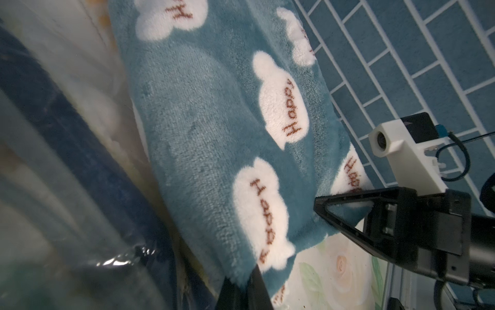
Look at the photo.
**Question:** How long is the white clouds located at (267, 88)?
**Answer:** 3.3 inches

**Question:** Which is at less depth: the blanket located at (198, 150) or the white clouds located at (267, 88)?
**Answer:** The blanket

